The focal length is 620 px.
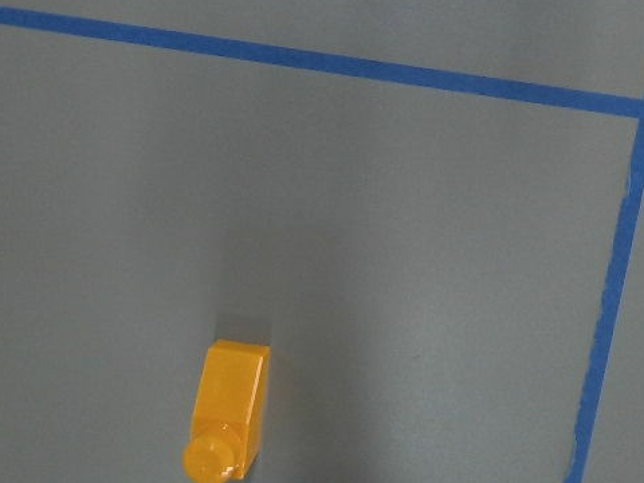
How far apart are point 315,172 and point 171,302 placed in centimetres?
11.3

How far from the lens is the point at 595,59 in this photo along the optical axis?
0.323 metres

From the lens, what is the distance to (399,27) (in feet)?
1.092

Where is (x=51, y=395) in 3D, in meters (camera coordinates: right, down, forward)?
(-0.161, 0.092, 0.375)

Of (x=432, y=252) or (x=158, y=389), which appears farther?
(x=158, y=389)

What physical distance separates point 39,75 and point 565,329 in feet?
1.077

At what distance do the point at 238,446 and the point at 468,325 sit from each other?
0.460 ft

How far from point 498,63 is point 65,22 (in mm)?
242

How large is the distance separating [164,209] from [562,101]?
22.8 centimetres

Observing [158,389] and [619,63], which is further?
[158,389]

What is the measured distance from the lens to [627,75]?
32.2cm

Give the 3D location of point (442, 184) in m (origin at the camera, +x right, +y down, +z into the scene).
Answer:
(0.066, -0.031, 0.338)

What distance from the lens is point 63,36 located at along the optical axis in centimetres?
35.4

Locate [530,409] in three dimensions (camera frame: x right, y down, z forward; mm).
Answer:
(117, 94, 344)

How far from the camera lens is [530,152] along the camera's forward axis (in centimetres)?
33.1

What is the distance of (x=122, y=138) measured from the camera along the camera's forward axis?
1.167 ft

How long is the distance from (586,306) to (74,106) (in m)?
0.308

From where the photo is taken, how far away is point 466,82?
33.1cm

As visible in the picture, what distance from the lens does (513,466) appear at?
348mm

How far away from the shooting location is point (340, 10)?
0.335m
